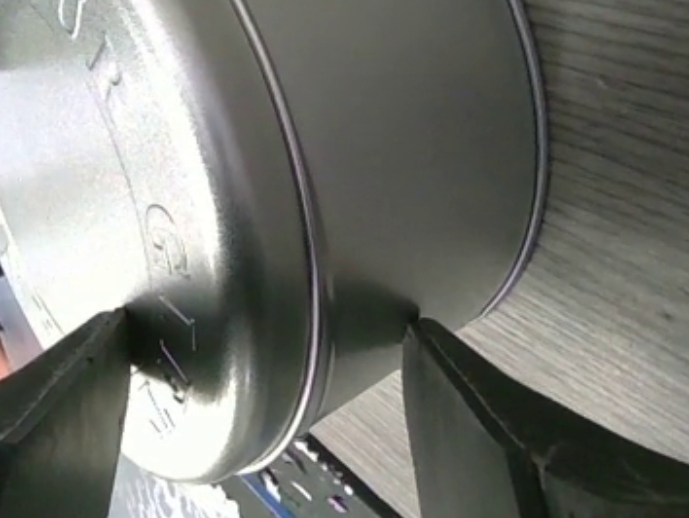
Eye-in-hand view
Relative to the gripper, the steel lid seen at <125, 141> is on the left.
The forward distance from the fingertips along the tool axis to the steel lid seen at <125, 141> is 0.010 meters.
